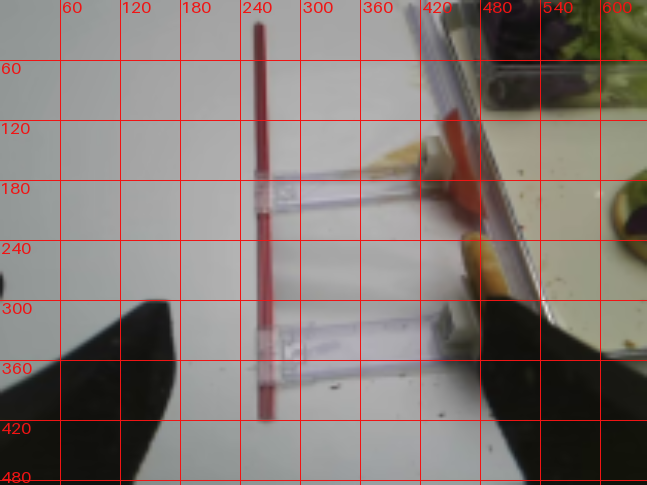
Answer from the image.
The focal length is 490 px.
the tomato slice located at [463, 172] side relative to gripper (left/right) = right
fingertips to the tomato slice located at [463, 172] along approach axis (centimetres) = 24.8
